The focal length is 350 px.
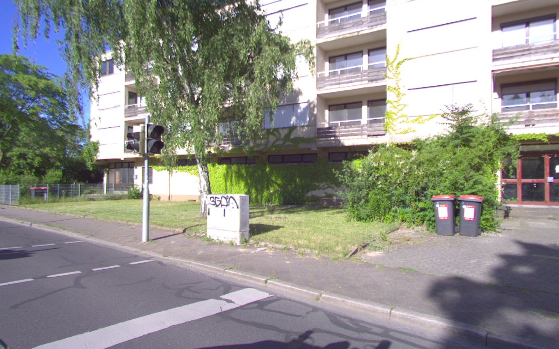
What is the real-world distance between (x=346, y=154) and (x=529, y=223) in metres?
9.53

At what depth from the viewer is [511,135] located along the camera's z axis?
11021 millimetres

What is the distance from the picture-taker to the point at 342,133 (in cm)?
1878

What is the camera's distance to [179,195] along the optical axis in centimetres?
2653

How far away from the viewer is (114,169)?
102 feet

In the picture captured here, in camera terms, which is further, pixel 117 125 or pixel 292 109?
pixel 117 125

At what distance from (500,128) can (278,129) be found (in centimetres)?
1185

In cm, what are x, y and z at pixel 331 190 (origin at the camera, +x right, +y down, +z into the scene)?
(301, 87, 2033)

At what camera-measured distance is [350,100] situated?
1992cm

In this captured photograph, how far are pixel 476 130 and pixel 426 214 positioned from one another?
9.44 ft

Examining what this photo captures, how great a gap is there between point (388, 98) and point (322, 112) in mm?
3680

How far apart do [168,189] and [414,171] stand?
2073 cm

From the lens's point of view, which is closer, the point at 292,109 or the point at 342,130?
the point at 342,130

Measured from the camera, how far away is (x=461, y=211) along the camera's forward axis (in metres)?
9.32

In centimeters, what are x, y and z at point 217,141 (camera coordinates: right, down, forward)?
(-183, -95, 1041)

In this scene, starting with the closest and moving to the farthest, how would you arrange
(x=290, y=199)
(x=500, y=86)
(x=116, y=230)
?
(x=116, y=230)
(x=500, y=86)
(x=290, y=199)

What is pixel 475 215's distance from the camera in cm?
914

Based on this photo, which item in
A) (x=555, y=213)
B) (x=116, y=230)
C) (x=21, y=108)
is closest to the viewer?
(x=116, y=230)

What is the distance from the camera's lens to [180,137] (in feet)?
37.0

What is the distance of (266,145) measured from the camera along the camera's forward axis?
21.2 meters

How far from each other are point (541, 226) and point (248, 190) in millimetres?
15773

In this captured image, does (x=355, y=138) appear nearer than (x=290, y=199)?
Yes

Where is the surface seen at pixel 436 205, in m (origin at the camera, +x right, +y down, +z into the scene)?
(4.27, 0.80, 9.53)
